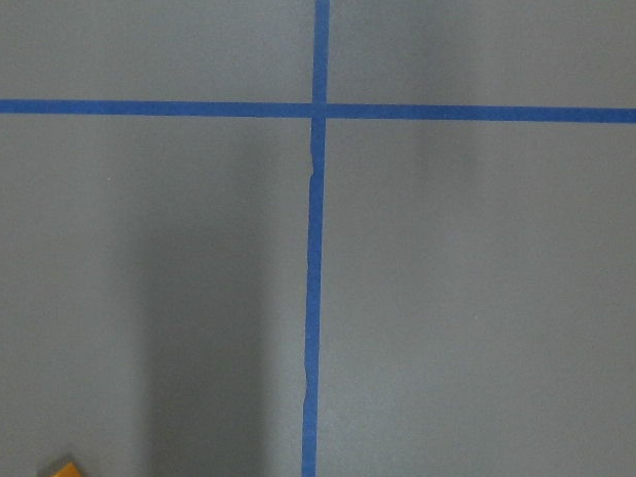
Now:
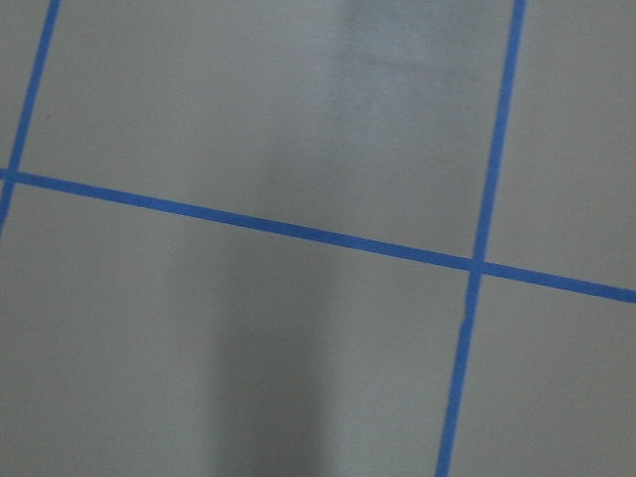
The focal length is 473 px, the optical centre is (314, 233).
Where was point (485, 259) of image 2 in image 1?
[327, 101]
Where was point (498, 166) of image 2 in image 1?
out of view
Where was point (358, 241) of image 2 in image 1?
[183, 106]
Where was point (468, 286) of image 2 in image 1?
[314, 135]
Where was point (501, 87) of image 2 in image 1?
out of view
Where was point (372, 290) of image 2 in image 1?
[207, 159]
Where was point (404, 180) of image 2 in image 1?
[222, 26]
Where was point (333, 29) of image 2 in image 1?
out of view
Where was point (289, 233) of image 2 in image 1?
[102, 112]
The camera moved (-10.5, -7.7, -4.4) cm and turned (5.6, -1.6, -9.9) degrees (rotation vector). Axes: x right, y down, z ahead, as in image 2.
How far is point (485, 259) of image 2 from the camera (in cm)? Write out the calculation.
Same point in image 1: (327, 101)
Lens distortion: small
Corrected for the turn = (327, 101) rotated by (-5.6, 1.6, 9.9) degrees = (358, 154)
Shift in x = 358 - 485 = -127 px
Pixels from centre = 358 - 314 = 44 px
Depth = (focal length × move right - pixels from centre × move ahead) / shift = (473 × (-10.5) - 44 × (-4.4)) / (-127) = (-4966.5 - (-193.6)) / (-127) = -4772.9 / (-127) = 37.6 cm
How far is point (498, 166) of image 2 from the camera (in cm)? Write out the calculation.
Same point in image 1: out of view, so can't triangulate
Depth ≈ 38.6 cm
